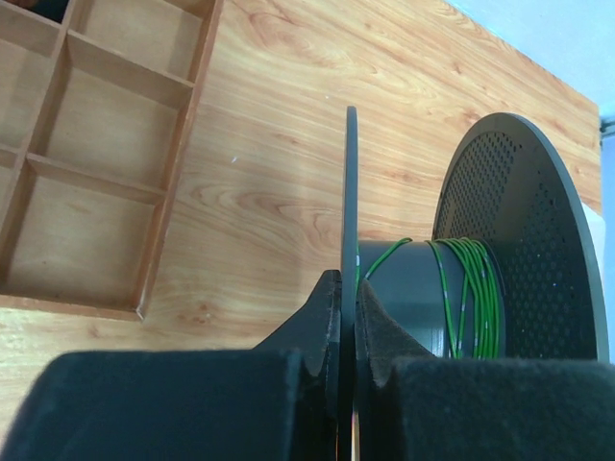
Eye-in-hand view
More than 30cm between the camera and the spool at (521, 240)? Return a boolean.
false
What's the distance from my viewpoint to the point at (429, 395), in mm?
31mm
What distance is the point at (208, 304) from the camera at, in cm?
35.0cm
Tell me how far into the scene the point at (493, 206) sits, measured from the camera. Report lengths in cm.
16.7cm
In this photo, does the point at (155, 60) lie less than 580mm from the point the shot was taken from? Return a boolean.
true
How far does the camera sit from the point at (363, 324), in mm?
97mm
